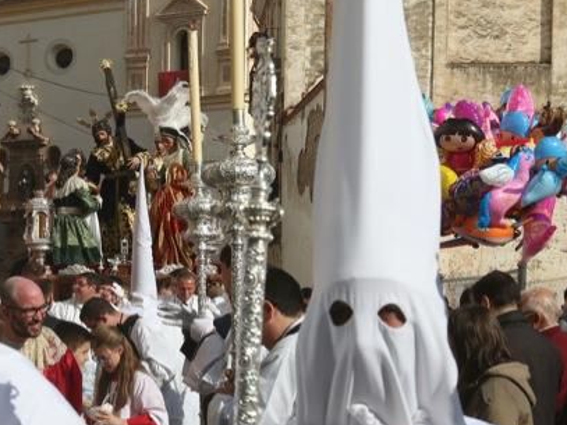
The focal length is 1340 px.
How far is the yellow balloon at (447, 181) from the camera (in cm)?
1350.8
